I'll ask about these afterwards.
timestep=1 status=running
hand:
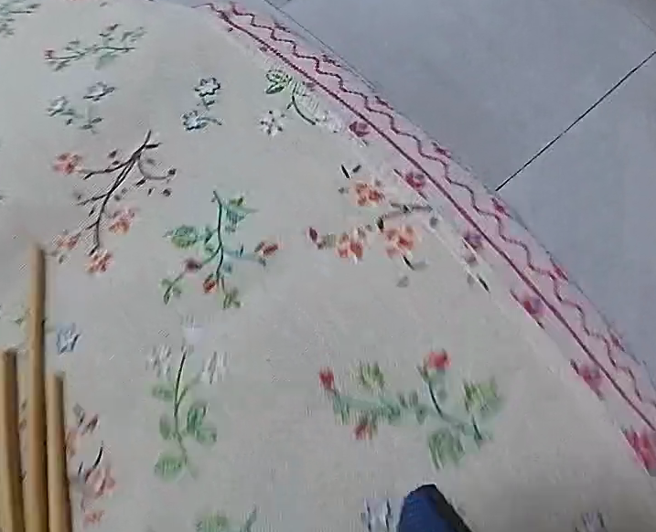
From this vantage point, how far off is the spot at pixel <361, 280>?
17.6 centimetres

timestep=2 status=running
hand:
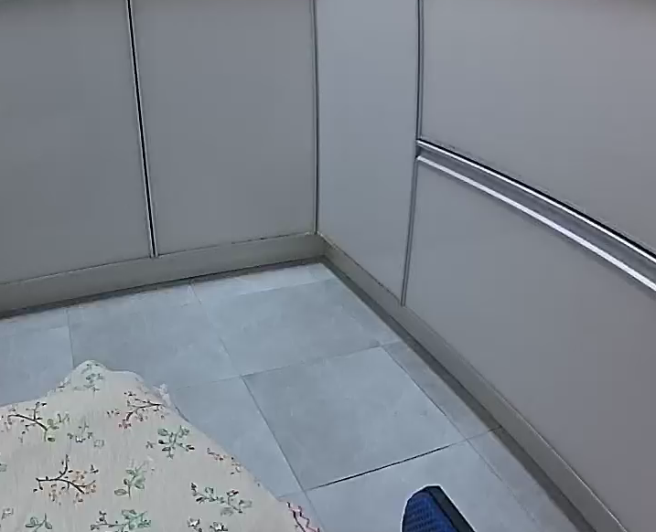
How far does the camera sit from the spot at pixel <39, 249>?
109.9 centimetres

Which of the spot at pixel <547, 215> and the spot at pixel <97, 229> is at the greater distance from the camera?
the spot at pixel <97, 229>

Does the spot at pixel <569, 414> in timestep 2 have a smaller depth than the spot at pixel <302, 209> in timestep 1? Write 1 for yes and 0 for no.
0

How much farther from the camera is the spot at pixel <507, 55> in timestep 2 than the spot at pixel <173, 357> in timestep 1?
54.2 centimetres

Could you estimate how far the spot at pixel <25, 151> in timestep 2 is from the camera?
100.5 centimetres

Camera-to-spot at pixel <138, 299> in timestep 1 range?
19.0 centimetres

